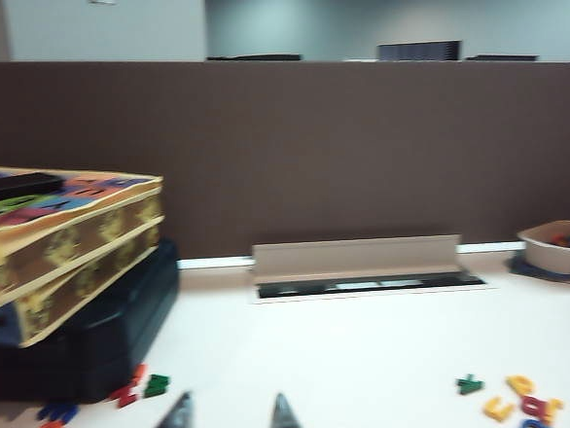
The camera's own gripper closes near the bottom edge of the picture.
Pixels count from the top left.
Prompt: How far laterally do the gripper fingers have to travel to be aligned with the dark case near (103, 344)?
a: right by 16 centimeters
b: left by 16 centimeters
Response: b

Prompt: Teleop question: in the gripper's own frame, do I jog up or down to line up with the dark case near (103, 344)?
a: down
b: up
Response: a

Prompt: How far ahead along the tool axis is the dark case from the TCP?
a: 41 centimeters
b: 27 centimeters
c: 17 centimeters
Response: b

